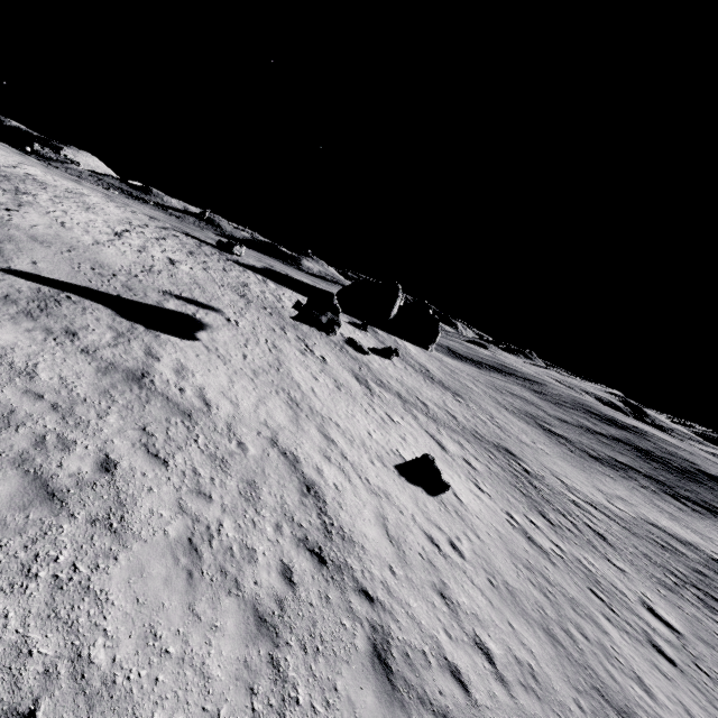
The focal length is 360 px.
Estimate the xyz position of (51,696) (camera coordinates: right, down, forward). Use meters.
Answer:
(-3.52, 3.85, 4.10)

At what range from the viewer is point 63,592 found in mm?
4977

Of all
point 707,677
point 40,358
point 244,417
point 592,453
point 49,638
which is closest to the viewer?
point 49,638

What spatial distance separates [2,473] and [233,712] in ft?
16.9

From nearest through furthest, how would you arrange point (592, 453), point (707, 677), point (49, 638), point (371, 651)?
1. point (49, 638)
2. point (371, 651)
3. point (707, 677)
4. point (592, 453)

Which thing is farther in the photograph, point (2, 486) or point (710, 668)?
point (710, 668)

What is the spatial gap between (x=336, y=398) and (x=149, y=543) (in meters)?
12.1

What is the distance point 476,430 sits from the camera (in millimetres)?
30172

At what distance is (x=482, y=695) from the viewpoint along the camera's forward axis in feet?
24.5

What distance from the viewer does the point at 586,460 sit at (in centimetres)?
3934

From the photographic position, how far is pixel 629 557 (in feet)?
66.2

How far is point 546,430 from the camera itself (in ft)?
150

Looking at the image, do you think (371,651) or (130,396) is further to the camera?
(130,396)

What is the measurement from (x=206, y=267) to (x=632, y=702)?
2972 cm

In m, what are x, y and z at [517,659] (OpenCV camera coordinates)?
(3.96, 7.48, 8.95)

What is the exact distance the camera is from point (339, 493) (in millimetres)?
10961

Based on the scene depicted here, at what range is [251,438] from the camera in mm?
10805

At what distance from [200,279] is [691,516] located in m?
48.1

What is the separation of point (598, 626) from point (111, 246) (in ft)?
88.4

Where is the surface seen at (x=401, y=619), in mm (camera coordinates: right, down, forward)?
(938, 5818, 8008)

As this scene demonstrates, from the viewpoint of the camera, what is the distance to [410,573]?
9.54 m

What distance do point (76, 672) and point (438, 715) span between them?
5973 millimetres

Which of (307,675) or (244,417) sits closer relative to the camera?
(307,675)
